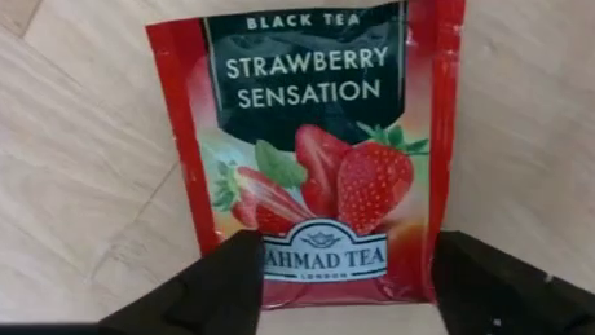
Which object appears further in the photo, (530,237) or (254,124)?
(530,237)

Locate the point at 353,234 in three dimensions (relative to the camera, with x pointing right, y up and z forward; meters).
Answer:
(0.012, -0.015, 0.091)

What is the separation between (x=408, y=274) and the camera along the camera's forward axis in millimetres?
95

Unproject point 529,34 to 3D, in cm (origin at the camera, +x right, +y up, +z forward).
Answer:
(5.0, 2.9, 8.8)

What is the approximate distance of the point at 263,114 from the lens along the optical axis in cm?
8.3

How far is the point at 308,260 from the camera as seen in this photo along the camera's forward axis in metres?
0.094

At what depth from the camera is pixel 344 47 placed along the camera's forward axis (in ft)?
0.255

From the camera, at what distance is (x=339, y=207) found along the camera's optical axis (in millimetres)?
89

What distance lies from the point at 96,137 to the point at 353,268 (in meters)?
0.068

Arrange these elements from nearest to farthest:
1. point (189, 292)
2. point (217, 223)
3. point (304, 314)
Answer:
point (189, 292) < point (217, 223) < point (304, 314)

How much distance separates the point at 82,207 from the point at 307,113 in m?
0.066

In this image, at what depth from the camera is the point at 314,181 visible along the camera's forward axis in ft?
0.288

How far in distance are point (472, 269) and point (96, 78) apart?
0.301ft

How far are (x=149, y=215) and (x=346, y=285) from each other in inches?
2.08

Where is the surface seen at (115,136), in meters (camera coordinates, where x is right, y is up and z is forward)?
(-0.044, 0.007, 0.101)

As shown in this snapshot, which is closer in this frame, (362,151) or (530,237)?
(362,151)

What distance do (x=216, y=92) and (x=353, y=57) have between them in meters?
0.027

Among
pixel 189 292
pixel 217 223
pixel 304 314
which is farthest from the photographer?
pixel 304 314

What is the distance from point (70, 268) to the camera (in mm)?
114

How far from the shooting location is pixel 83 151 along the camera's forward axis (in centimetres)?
10.3

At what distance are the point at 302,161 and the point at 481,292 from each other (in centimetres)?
4.3

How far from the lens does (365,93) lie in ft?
0.265
